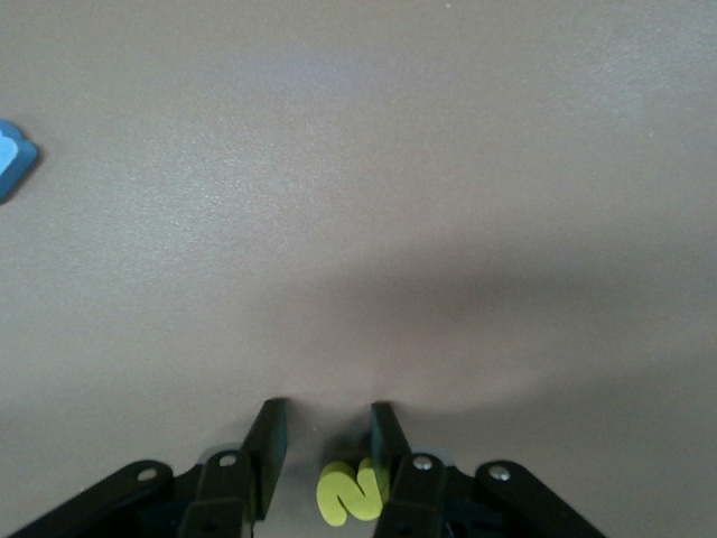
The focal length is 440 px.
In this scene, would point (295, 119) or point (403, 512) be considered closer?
point (403, 512)

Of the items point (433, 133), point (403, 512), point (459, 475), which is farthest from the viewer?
point (433, 133)

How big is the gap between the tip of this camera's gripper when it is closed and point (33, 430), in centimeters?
11.4

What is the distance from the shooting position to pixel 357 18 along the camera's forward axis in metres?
0.15

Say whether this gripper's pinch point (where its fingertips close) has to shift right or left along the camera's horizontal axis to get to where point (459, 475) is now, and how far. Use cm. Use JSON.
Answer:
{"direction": "right", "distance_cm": 3.7}

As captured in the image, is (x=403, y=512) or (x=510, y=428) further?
(x=510, y=428)

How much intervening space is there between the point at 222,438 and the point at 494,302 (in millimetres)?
112

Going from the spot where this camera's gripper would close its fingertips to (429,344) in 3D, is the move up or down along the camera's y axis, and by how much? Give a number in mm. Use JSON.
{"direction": "up", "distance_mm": 33}

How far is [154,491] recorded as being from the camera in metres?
0.10

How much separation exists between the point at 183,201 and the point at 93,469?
0.11m

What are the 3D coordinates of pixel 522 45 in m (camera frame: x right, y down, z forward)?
(0.055, -0.077, 0.147)

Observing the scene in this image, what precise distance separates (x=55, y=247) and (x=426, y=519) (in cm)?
15.6

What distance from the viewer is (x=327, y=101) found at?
0.496 feet

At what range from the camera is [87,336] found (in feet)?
0.53

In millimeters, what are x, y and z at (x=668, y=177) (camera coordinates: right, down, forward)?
(106, -32, 149)

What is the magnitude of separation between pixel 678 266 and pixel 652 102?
57 millimetres

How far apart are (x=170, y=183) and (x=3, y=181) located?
57 mm

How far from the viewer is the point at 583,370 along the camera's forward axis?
155 millimetres

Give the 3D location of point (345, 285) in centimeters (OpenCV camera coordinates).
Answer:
(-0.6, 0.5, 15.5)

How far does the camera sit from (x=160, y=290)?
158 mm

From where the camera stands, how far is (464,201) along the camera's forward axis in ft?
0.50

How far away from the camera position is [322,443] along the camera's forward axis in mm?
160

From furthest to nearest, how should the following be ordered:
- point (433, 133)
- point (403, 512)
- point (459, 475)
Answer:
point (433, 133)
point (459, 475)
point (403, 512)

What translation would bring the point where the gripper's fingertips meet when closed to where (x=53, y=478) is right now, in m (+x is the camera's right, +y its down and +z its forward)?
(-0.107, 0.020, 0.001)

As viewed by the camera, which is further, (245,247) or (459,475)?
(245,247)

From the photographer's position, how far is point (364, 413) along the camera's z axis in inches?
6.25

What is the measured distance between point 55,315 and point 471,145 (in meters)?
0.16
